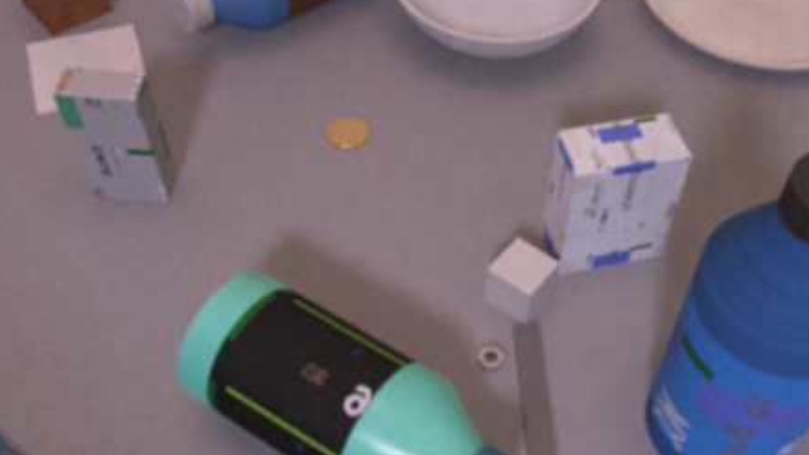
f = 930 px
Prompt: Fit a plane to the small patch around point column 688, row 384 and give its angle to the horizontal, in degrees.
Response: 90

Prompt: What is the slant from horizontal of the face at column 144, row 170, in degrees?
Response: 90

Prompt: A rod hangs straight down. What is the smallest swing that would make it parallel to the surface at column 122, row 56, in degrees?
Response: 90

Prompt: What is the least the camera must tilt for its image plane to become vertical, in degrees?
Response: 50

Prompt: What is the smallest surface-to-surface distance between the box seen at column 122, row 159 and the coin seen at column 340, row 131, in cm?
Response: 7.6

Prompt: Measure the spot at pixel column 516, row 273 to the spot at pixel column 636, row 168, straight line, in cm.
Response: 6.8

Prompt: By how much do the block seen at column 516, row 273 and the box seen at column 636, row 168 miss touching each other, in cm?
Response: 0.9

